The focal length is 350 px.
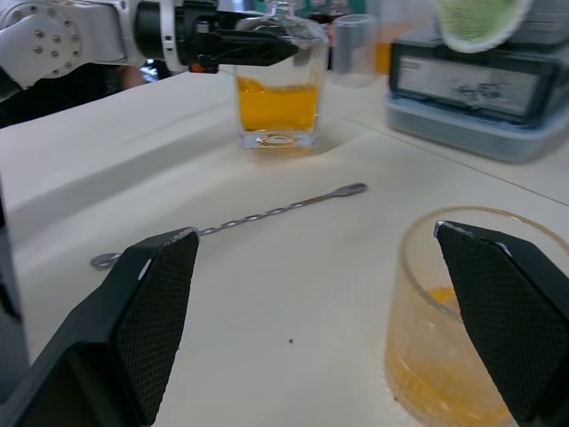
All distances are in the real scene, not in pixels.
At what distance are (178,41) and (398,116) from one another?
250mm

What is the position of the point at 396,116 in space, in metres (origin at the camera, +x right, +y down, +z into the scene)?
(0.133, -0.109, 0.405)

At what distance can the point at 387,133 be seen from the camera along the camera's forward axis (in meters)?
0.421

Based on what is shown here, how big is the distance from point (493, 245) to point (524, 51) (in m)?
0.328

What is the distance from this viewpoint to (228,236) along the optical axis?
30.4cm

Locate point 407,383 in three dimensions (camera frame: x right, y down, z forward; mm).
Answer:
(61, 85, 169)

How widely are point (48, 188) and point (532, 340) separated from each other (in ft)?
1.524

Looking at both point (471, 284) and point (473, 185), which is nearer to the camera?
point (471, 284)

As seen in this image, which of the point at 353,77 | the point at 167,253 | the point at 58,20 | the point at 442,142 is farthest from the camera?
the point at 353,77

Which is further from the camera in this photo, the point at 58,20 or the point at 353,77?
the point at 353,77

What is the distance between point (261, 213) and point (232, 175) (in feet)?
0.264

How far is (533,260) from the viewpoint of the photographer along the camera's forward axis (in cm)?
7.1

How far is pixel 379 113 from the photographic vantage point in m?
0.467

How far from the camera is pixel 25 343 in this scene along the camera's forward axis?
23.7cm

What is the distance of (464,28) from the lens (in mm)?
310

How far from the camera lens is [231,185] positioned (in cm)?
36.8

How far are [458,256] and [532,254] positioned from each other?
0.020m

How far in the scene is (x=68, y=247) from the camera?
0.314 meters

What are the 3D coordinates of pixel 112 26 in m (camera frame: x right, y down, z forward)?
(-0.151, -0.164, 0.307)

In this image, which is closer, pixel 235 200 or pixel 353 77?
pixel 235 200

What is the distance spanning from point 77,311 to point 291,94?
0.345 m

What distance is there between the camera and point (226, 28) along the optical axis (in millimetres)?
311

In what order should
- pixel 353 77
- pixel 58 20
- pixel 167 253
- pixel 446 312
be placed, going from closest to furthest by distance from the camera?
pixel 167 253, pixel 446 312, pixel 58 20, pixel 353 77
